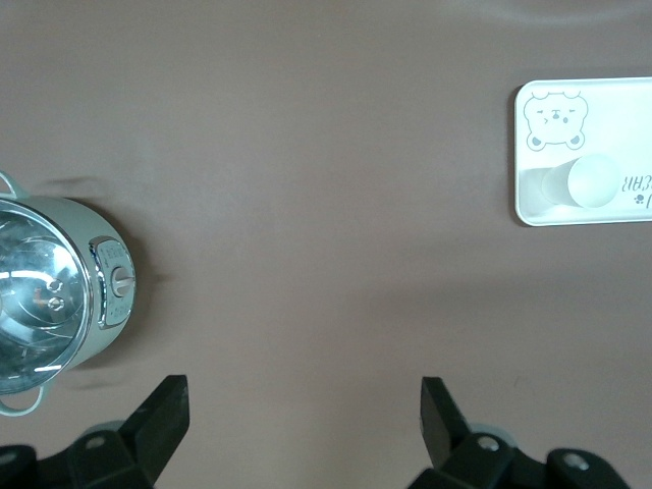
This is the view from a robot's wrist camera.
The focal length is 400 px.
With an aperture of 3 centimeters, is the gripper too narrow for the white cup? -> yes
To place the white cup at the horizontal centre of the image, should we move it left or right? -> left
